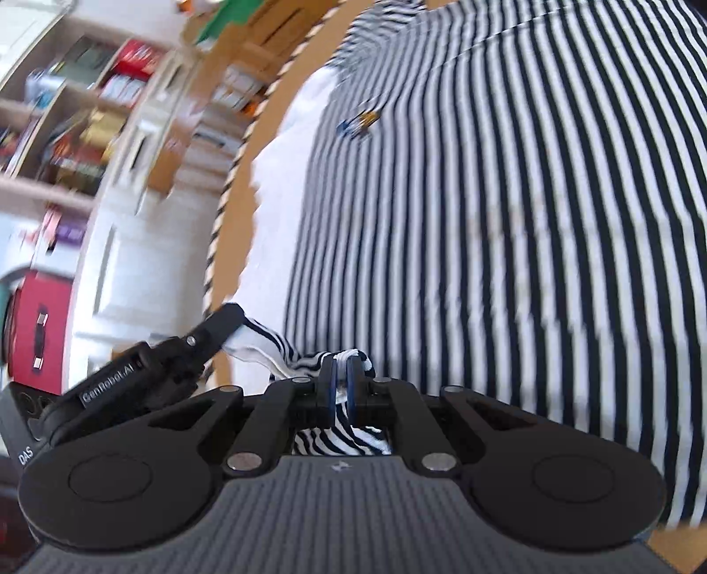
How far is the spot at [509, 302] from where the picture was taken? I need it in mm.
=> That's 153 millimetres.
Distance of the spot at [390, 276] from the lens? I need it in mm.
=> 215 millimetres, roughly.
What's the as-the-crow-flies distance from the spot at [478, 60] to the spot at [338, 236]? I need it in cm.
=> They're about 18.4 centimetres apart.
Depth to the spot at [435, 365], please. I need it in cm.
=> The camera is 17.9 centimetres from the spot at [435, 365].
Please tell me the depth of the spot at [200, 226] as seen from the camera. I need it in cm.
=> It's 114.1 centimetres away.
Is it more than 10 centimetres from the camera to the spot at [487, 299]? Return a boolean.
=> True
